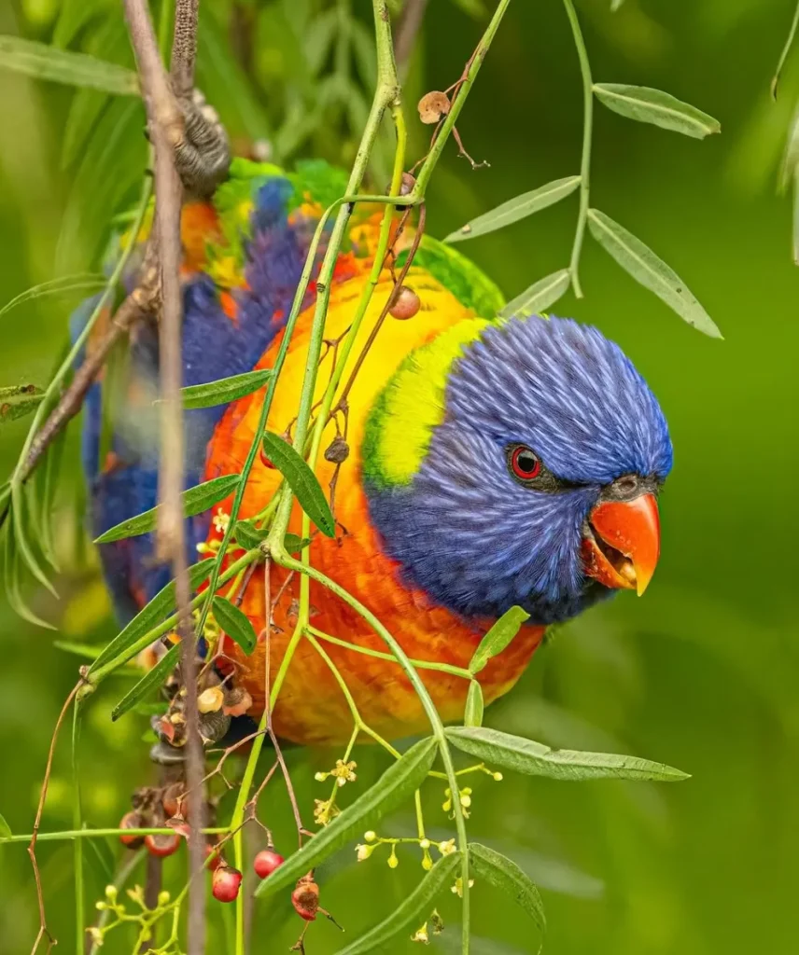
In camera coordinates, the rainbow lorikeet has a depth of 0.343 meters.
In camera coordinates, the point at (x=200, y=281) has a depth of 0.396 meters.
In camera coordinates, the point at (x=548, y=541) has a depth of 0.342 meters.
